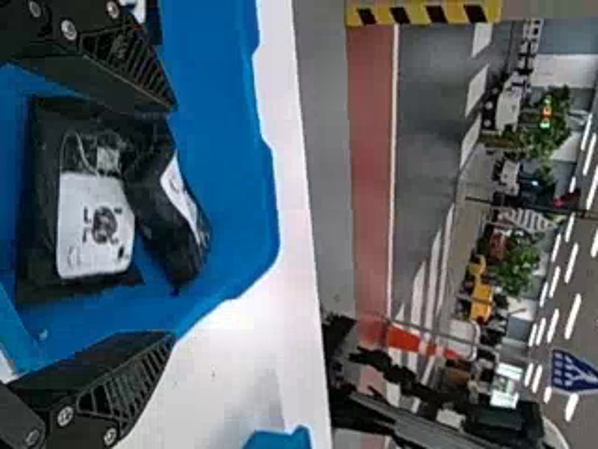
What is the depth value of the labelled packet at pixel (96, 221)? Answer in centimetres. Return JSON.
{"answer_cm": 27.6}
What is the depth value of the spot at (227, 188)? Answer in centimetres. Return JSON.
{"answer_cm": 39.1}
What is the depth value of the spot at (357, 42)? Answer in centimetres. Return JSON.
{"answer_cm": 262.6}
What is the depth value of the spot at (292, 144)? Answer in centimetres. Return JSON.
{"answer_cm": 54.6}
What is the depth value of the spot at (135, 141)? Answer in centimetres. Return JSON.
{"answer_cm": 29.6}
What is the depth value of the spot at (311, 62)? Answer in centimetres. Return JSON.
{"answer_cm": 205.6}
